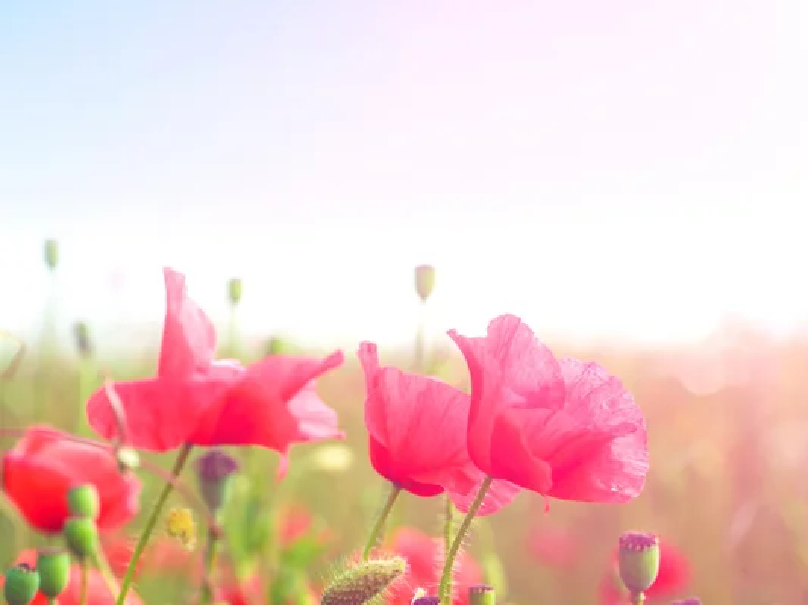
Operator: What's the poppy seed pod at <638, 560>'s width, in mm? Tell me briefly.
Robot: Close to 11 millimeters.
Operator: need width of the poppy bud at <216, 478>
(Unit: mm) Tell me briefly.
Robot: Roughly 11 millimeters.
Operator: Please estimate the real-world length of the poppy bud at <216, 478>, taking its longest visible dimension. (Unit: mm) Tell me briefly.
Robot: Somewhere around 19 millimeters.
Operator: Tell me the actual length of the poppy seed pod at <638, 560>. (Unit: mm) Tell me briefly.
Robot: That's around 17 millimeters.
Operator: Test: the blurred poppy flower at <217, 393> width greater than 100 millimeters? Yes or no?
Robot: no
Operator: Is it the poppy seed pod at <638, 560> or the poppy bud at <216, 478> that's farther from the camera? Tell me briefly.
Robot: It's the poppy bud.
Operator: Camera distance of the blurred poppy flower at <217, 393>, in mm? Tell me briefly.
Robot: 407 millimeters or so.
